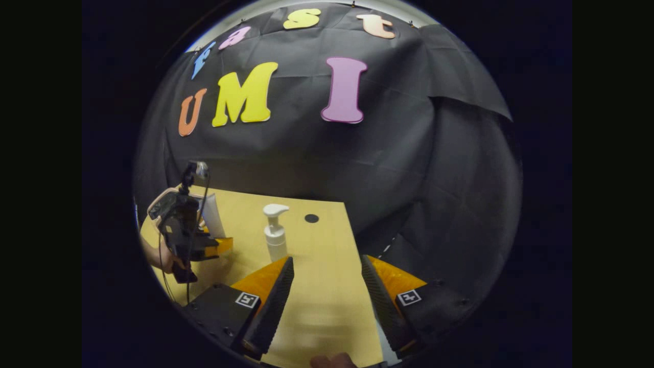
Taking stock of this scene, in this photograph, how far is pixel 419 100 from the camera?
556 mm

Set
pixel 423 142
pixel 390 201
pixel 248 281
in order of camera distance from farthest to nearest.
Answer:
pixel 390 201 > pixel 423 142 > pixel 248 281

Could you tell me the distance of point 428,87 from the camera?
510 millimetres

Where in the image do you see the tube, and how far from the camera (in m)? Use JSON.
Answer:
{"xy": [212, 217], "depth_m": 0.291}

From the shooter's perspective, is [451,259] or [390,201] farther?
[390,201]

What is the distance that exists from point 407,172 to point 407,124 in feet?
0.848

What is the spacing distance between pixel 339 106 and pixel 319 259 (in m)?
0.631

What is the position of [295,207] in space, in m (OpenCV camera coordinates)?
(-0.127, 0.039, 0.701)

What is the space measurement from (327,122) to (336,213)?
425 millimetres

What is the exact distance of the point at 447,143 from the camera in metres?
0.556

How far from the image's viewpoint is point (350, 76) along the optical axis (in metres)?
0.499

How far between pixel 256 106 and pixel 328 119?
31.9 centimetres

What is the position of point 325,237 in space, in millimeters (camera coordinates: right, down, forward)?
(0, 144, 550)

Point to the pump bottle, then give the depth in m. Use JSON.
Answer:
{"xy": [276, 235], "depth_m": 0.352}

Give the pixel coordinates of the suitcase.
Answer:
(163, 201)

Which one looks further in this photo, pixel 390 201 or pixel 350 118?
pixel 390 201

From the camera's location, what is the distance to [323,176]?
2.405ft

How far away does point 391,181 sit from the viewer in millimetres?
741

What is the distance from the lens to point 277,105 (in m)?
0.566

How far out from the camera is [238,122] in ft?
1.978
